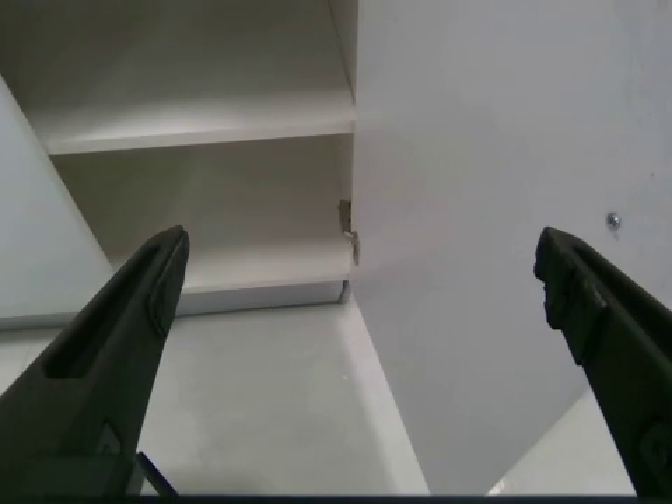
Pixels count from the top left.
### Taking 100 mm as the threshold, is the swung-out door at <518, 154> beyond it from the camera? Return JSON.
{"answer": true}

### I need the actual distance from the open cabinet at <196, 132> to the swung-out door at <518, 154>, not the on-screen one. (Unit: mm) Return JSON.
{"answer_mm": 392}

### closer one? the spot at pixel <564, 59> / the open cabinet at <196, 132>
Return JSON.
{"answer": "spot at pixel <564, 59>"}

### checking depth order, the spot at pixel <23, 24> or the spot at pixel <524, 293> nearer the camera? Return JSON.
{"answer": "spot at pixel <524, 293>"}

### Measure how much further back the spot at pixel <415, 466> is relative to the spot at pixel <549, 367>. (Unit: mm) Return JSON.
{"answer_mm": 398}

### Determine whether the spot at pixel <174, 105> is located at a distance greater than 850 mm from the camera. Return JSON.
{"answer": false}

